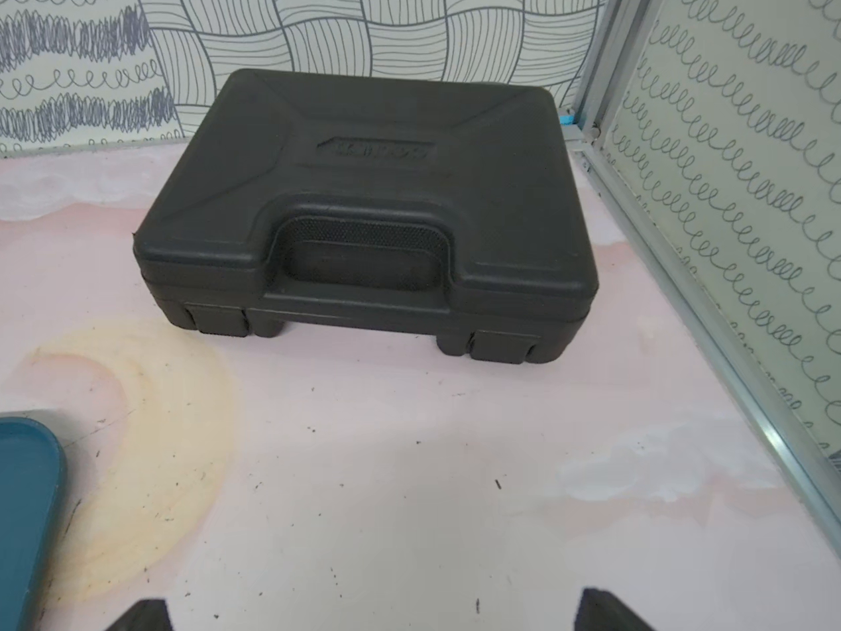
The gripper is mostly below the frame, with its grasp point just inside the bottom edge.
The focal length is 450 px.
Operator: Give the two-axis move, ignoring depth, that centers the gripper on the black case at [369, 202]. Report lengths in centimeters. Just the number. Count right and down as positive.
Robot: (-0.1, -5.5)
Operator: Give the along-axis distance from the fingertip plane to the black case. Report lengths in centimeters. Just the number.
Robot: 18.7
